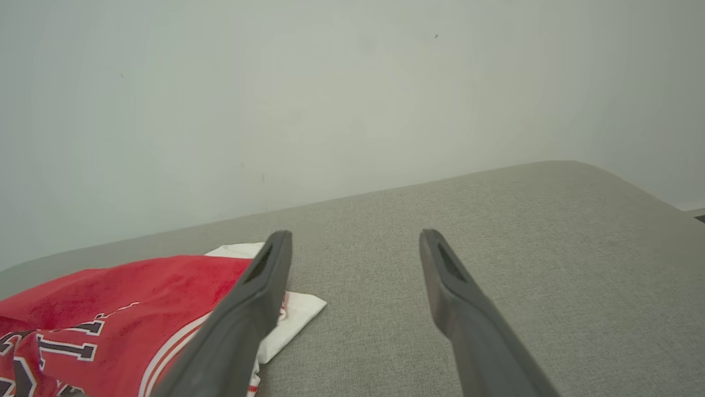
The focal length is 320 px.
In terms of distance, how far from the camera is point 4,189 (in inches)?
26.06

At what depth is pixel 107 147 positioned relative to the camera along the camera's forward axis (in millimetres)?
629

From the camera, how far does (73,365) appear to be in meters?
0.243

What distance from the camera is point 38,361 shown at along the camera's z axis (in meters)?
0.251

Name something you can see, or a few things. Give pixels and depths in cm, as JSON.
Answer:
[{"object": "garment", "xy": [98, 317], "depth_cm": 26.3}]

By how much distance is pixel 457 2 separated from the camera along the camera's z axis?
0.530m

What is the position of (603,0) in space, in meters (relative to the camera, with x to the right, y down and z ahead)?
(0.434, -0.343, 0.526)

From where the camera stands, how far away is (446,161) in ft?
2.143

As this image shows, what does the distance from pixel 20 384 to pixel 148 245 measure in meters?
0.262

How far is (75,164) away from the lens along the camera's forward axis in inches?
25.29

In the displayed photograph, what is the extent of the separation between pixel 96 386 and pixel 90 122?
0.553 m

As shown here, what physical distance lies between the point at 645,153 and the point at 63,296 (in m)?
0.995

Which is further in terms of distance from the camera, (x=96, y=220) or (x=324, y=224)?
(x=96, y=220)

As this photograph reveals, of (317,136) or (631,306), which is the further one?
(317,136)

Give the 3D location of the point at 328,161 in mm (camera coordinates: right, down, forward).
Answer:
(-49, -75, 650)

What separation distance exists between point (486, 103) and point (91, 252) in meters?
0.735

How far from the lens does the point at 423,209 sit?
413mm

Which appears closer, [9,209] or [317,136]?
[317,136]
